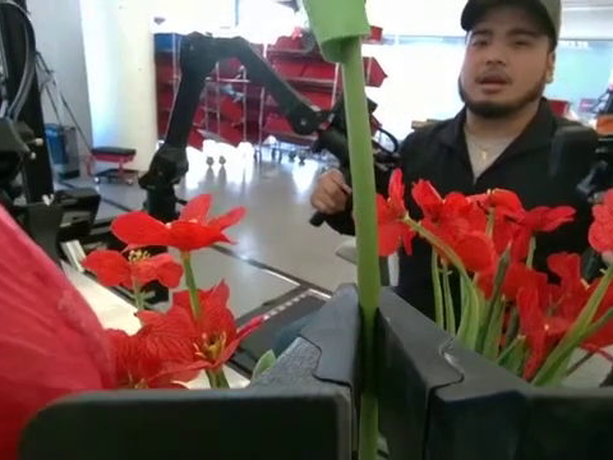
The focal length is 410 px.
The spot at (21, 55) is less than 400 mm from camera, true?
no
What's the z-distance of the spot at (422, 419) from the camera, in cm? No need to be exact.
6 cm
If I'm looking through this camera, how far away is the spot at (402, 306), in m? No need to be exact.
0.09 m
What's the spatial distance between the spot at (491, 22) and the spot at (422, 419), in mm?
818 mm
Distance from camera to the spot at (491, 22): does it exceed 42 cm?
yes
